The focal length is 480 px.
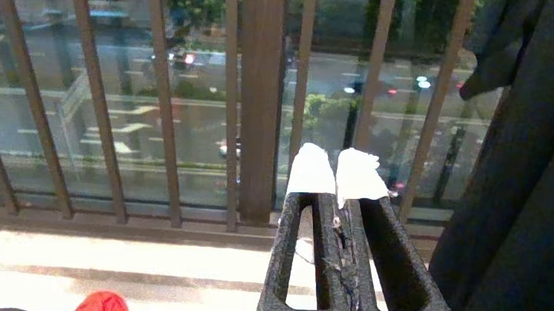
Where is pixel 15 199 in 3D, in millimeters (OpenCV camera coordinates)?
(-651, 110, 1203)

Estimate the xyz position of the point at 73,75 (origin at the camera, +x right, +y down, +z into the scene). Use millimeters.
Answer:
(-410, -162, 987)

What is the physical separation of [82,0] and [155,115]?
26.4cm

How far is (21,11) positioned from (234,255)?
66.7cm

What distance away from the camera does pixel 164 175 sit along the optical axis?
3.769 ft

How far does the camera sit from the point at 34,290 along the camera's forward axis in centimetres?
123.8

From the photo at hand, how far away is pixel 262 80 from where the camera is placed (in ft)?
3.02

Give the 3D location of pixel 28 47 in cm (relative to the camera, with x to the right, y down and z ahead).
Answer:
(-48.5, -21.0, 95.7)

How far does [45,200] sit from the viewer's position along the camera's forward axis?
119.4cm

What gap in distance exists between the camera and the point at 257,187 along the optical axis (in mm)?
1093

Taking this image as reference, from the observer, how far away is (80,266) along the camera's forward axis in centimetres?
112.7

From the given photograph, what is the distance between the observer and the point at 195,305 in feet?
3.90

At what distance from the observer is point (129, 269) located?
1120 millimetres

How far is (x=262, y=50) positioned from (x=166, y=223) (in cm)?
51.8

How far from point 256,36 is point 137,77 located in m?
0.27

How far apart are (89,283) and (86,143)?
0.38m

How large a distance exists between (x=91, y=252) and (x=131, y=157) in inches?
9.76

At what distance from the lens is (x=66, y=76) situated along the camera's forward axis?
990 millimetres
